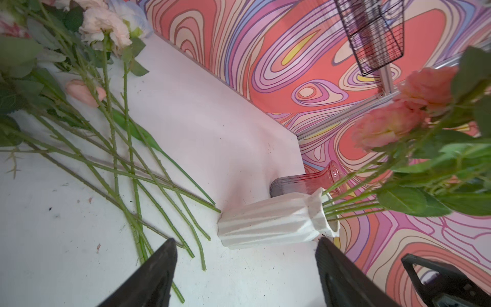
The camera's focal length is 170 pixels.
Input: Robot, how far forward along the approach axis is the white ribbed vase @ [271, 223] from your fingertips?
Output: Approximately 152 mm.
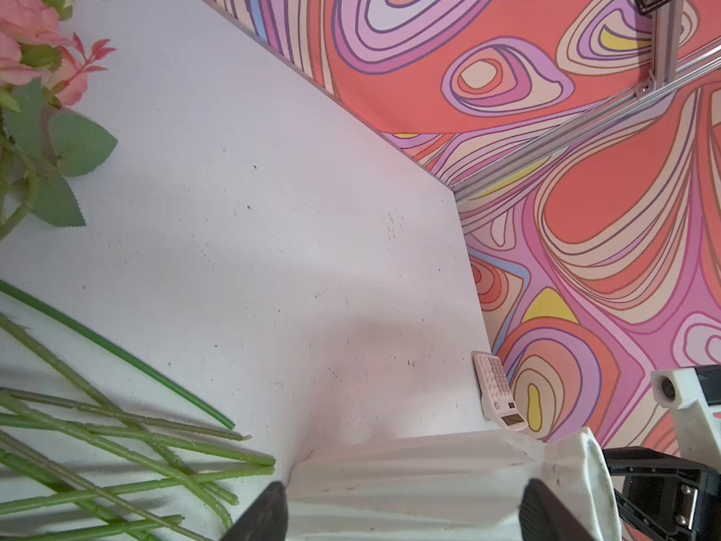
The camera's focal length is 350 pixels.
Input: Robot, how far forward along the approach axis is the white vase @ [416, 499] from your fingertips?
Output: Approximately 78 mm.
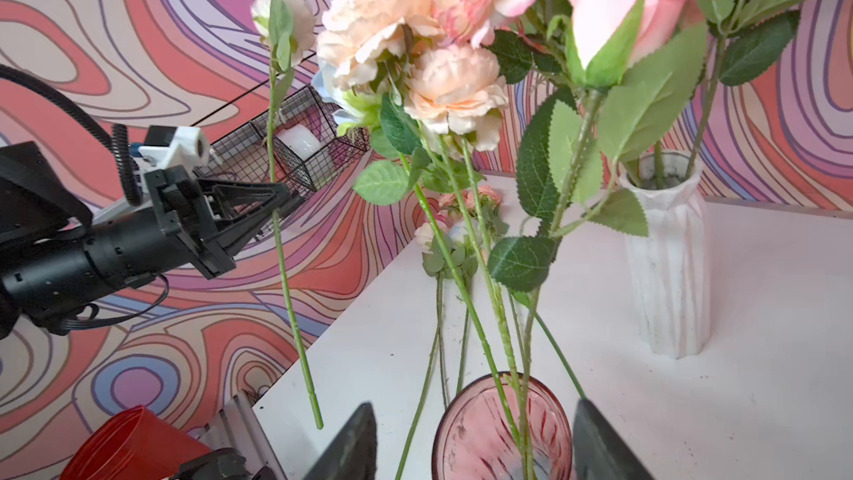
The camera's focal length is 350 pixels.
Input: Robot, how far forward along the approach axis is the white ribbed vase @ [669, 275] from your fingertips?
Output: Approximately 236 mm.
